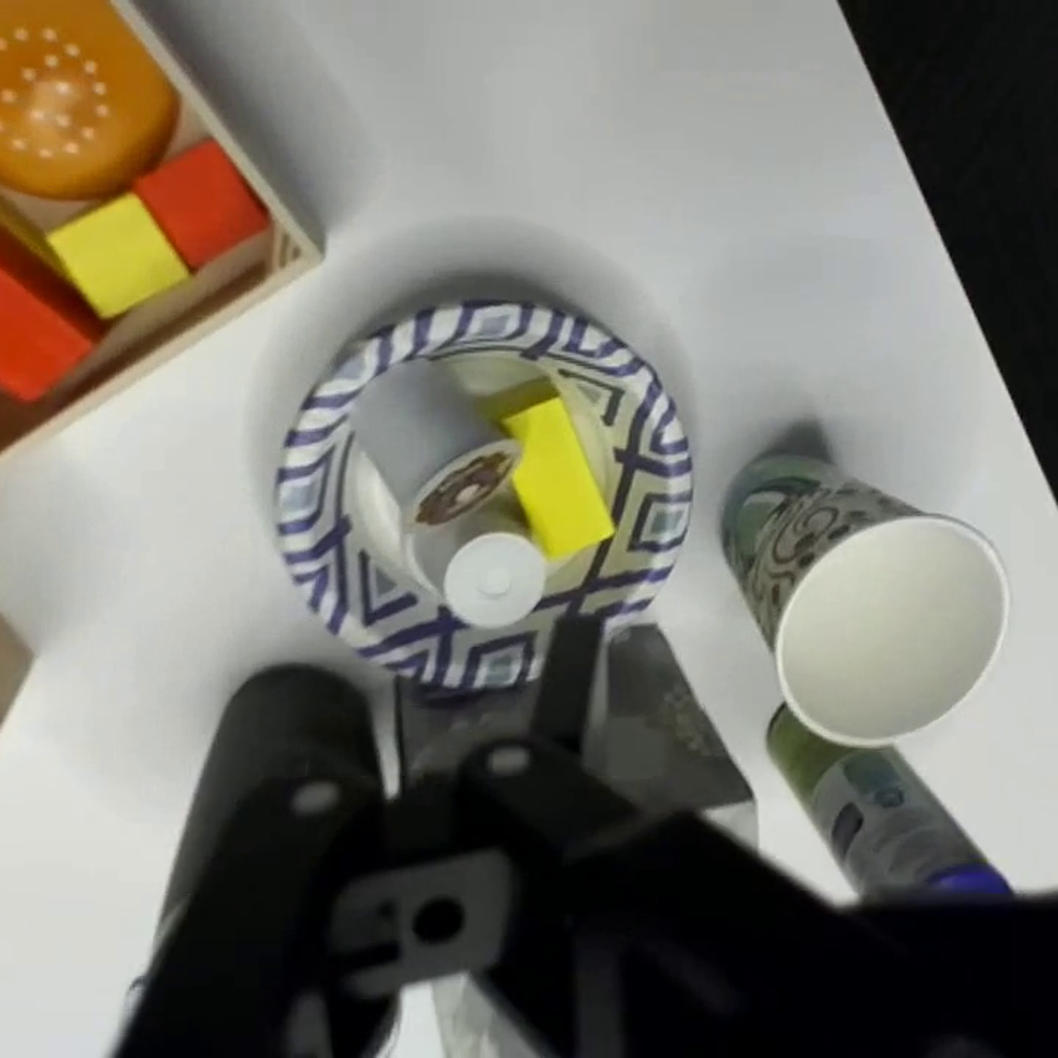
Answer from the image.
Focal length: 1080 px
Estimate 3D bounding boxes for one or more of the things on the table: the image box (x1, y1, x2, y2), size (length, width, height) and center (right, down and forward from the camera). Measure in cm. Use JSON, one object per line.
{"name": "paper cup", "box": [350, 359, 520, 529], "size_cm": [5.0, 4.3, 6.5], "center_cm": [-3.5, -3.4, 38.8]}
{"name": "paper cup", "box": [723, 456, 1008, 746], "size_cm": [8.6, 8.4, 10.6], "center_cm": [11.9, 1.7, 41.1]}

